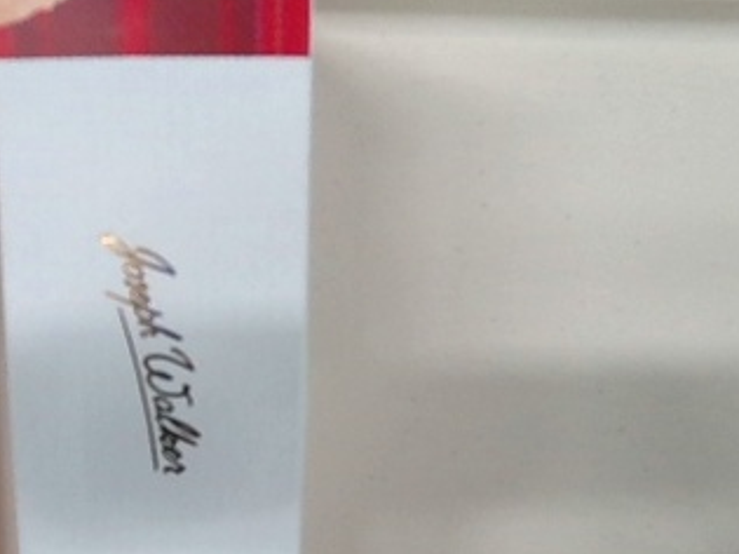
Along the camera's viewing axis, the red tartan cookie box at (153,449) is 11 centimeters out.
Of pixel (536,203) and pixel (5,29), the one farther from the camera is pixel (536,203).
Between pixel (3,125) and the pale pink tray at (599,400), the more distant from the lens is the pale pink tray at (599,400).
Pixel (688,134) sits 21 centimeters from the camera.
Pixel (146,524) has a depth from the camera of 11 centimeters.
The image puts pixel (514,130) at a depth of 20 centimeters.
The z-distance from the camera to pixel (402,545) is 20 centimeters.
